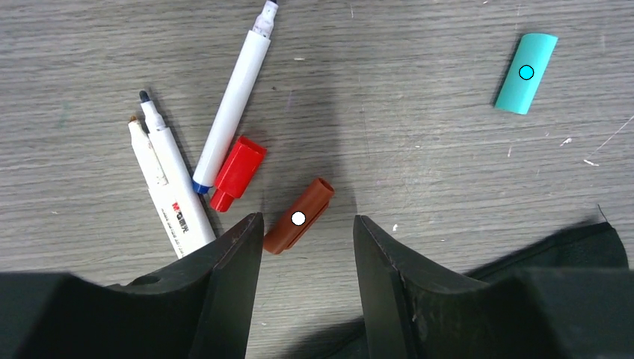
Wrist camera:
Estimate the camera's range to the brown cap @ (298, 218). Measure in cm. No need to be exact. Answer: 15 centimeters
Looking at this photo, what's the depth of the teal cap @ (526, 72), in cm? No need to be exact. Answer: 13 centimeters
